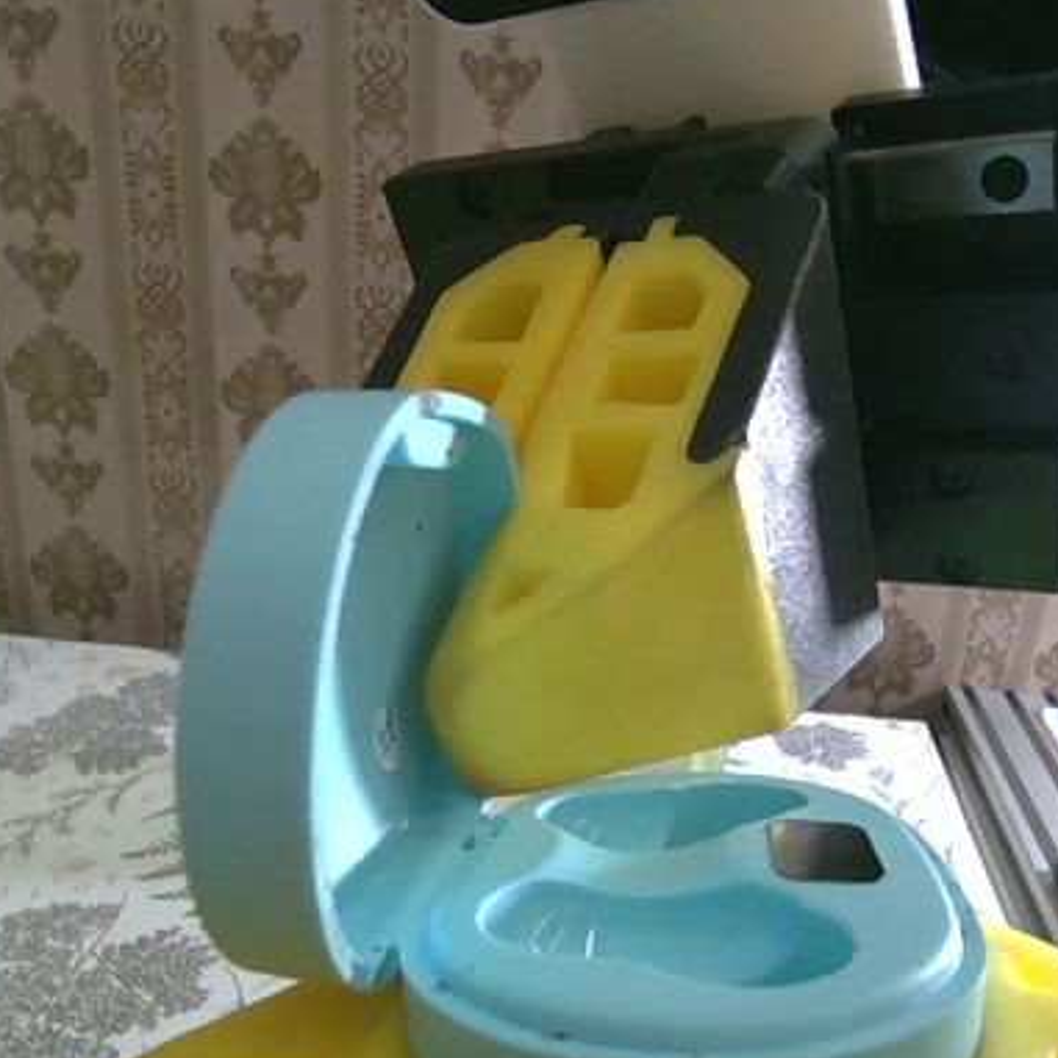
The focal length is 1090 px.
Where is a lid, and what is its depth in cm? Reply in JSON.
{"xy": [295, 692], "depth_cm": 5.7}
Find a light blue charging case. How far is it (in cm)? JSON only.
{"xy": [695, 992], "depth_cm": 6.0}
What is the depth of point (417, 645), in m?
0.10
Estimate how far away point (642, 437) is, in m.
0.11
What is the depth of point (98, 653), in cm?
68.7
